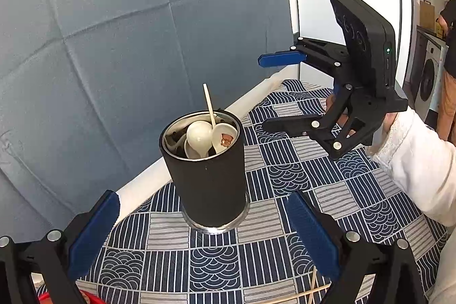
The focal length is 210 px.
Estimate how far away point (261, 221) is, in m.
0.308
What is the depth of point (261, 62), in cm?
24.3
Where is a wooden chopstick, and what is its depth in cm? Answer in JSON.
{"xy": [210, 106], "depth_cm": 28.9}
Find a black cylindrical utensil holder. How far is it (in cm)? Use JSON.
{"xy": [210, 177], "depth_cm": 23.5}
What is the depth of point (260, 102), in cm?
58.4
